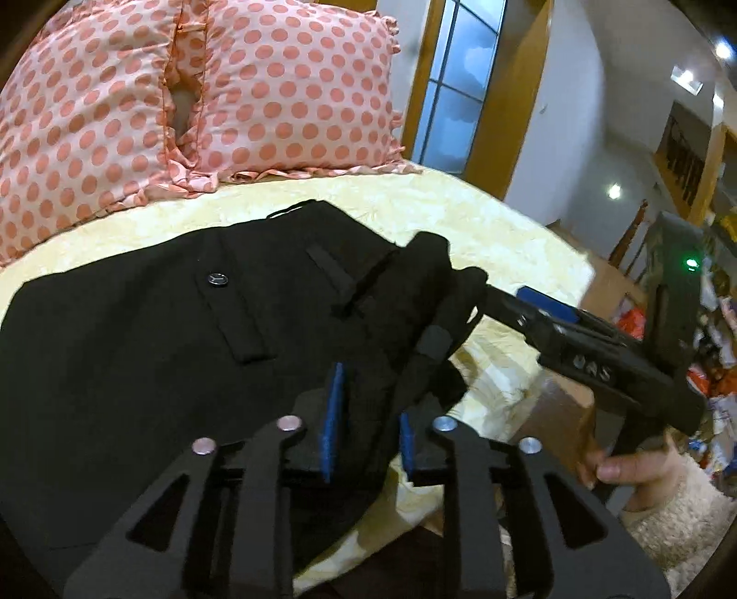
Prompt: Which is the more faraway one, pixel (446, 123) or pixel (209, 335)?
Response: Pixel (446, 123)

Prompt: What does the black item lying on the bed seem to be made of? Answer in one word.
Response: Fabric

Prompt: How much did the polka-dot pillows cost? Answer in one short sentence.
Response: The photo can't show what the pillows cost.

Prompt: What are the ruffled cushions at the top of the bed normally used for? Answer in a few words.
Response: Resting your head on

